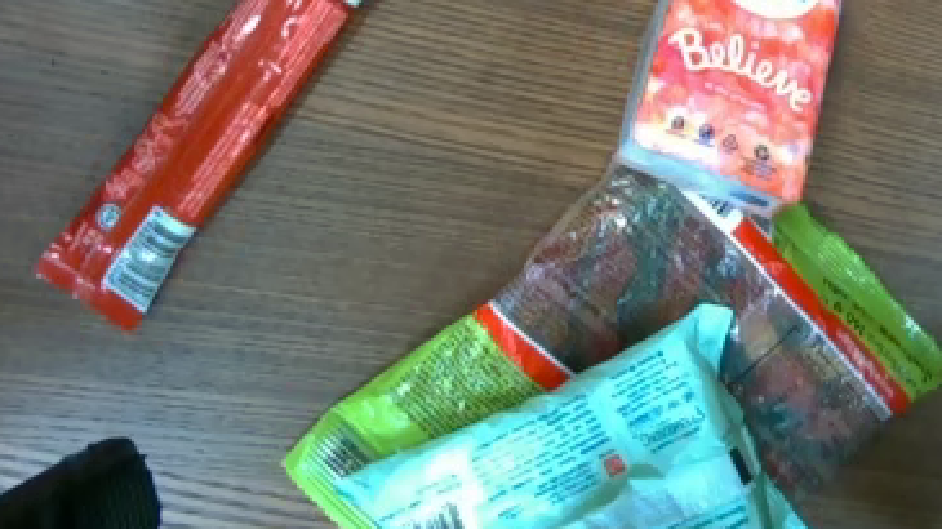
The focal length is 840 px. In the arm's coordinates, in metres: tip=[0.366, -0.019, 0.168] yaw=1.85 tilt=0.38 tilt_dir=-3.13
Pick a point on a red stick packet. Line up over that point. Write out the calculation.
Red stick packet: pixel (107, 259)
Spot straight below the gripper: (516, 243)
Gap right in the image ≈ -0.124 m
Gap up in the image ≈ -0.003 m
Image right, in the arm's axes = (cos(yaw), sin(yaw)) = (cos(1.85), sin(1.85)) = (-0.276, 0.961)
Image up, in the arm's axes = (-sin(yaw), cos(yaw)) = (-0.961, -0.276)
Move = gap right × image right + gap up × image up = -0.124 × (-0.276, 0.961) + (-0.003) × (-0.961, -0.276) = (0.037, -0.118) m
Goal = tip + move = (0.366, -0.019) + (0.037, -0.118) = (0.403, -0.137) m
Distance to move = √(0.037² + (-0.118)²) = 0.124 m
Lined up already (within 0.02 m)? 0.124 ≥ 0.02, so no
